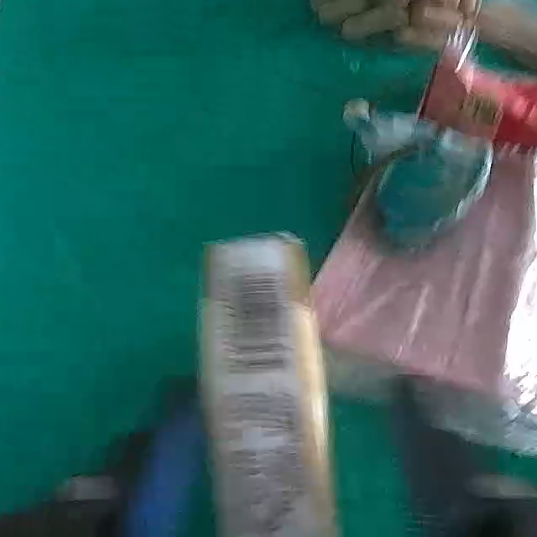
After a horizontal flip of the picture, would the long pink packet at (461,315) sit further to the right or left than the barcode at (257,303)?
left
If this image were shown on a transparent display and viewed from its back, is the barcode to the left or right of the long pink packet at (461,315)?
right
